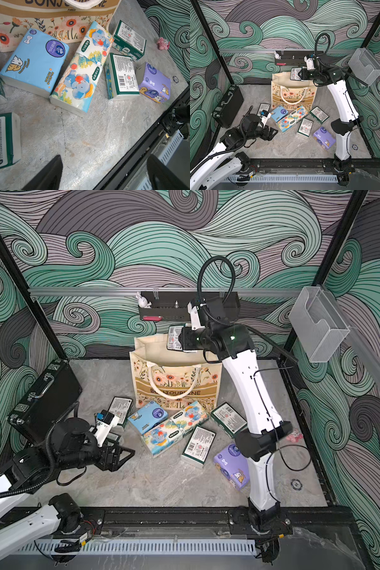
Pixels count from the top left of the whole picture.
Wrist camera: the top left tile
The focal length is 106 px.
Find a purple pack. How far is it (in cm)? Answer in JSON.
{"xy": [154, 82], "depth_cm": 39.4}
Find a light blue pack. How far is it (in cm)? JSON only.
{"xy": [35, 61], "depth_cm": 24.5}
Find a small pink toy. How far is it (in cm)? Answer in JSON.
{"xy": [163, 42], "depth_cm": 56.5}
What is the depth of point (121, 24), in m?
0.419
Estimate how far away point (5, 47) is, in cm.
26.8
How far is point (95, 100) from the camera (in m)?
0.340
